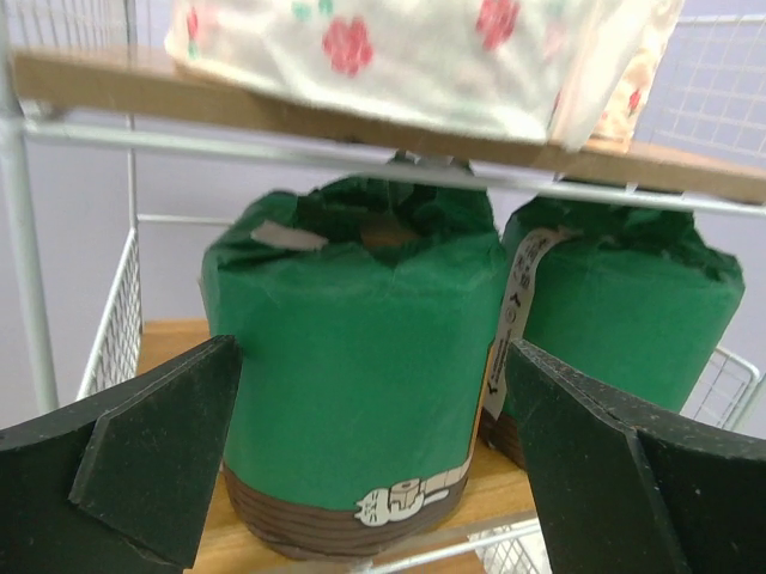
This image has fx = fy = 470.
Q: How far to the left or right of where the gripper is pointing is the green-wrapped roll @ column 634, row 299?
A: Right 11.2 centimeters
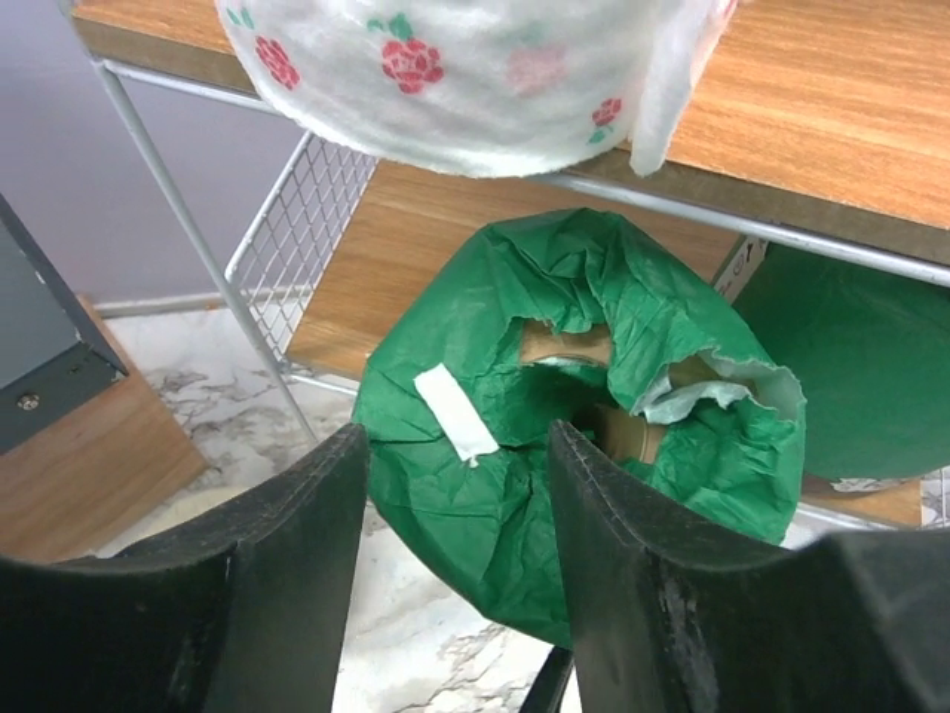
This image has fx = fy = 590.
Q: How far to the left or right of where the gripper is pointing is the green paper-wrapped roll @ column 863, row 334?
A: Right 11.8 centimeters
